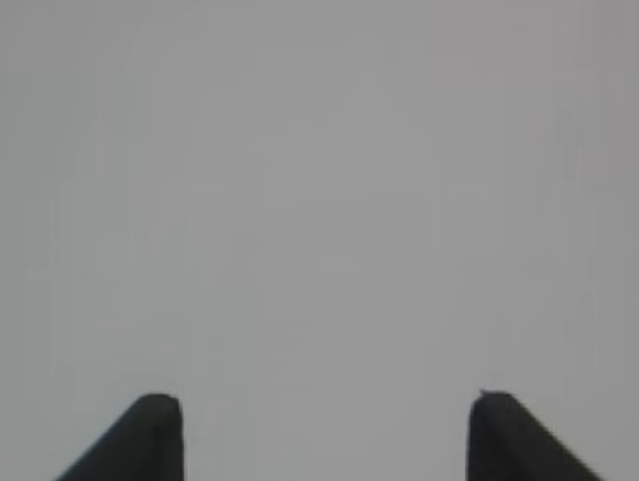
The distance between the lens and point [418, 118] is 37.1 centimetres.
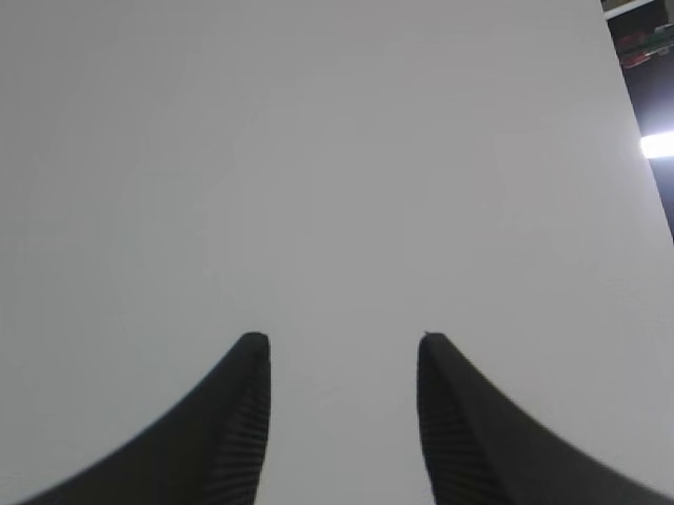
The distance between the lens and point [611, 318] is 73.3 centimetres.
